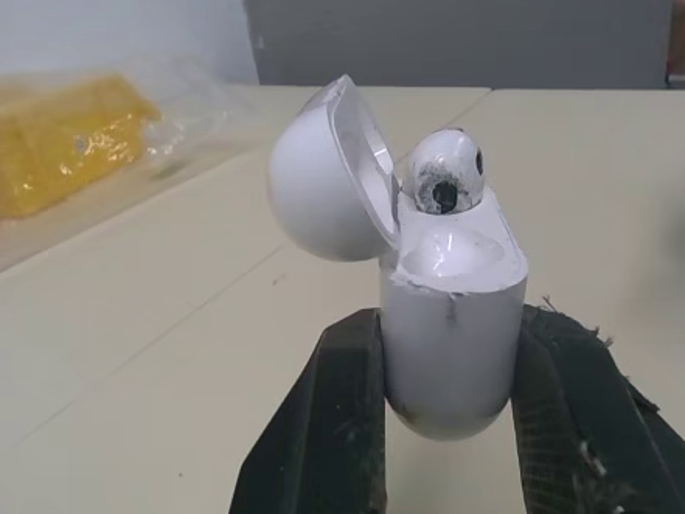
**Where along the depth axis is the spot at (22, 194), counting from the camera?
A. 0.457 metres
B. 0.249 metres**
A

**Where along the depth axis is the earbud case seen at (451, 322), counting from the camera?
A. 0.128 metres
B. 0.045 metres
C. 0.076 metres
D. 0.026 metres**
C

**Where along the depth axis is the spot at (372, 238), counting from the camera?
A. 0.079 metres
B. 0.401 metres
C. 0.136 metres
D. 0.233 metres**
A

